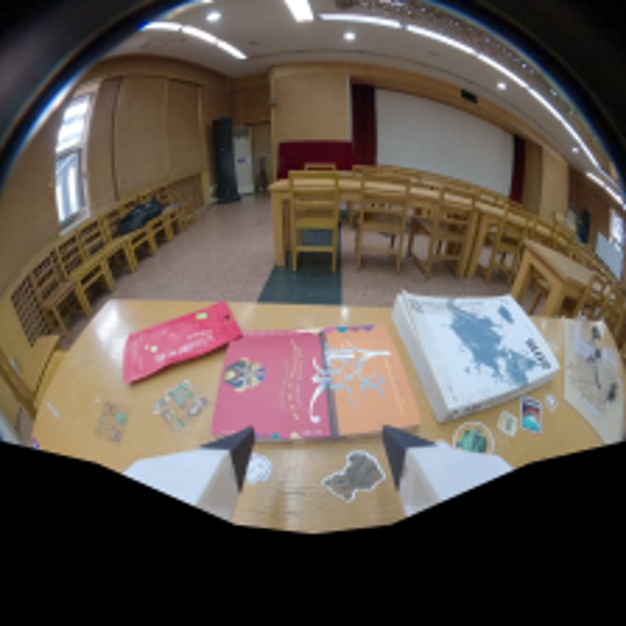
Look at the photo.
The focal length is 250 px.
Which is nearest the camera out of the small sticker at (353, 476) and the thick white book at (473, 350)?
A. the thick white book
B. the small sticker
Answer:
B. the small sticker
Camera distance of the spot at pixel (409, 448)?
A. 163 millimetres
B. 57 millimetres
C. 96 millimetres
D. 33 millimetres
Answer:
C. 96 millimetres
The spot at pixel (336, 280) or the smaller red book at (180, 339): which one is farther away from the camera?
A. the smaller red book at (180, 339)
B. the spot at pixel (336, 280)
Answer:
B. the spot at pixel (336, 280)
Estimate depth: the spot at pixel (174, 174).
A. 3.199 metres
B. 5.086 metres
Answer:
A. 3.199 metres
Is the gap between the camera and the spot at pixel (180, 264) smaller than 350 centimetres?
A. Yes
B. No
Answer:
A. Yes
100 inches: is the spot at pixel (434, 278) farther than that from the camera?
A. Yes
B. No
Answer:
B. No
